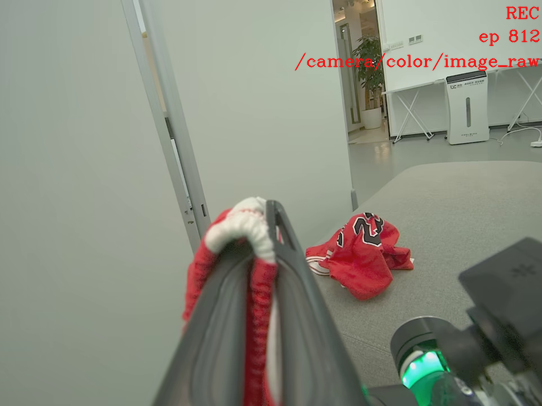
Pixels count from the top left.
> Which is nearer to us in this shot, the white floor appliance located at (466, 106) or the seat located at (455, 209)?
The seat.
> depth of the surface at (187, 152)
Approximately 69.2 cm.
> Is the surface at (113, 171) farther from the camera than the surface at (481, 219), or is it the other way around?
The surface at (481, 219).
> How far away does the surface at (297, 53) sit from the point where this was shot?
Approximately 103.6 cm.
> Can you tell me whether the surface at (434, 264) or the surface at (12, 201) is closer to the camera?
The surface at (12, 201).
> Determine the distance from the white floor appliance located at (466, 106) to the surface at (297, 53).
Approximately 272.3 cm.
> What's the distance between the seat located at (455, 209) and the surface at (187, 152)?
Approximately 68.9 cm.
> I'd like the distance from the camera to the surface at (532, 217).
Approximately 61.7 cm.
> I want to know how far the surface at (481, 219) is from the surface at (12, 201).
Approximately 93.6 cm.
